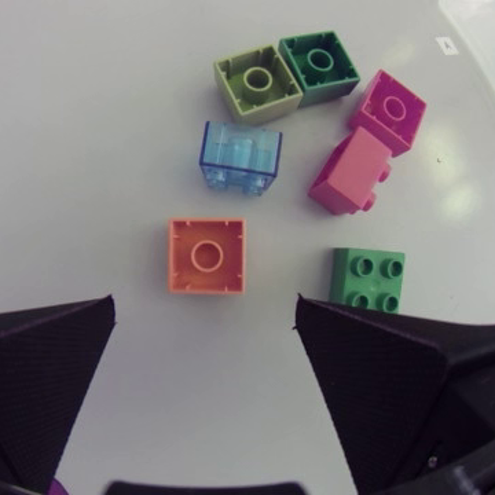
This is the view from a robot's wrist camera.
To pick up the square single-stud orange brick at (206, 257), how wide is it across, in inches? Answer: That'd be about 1.2 in.
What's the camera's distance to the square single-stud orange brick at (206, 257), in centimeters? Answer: About 13.0 cm from the camera.
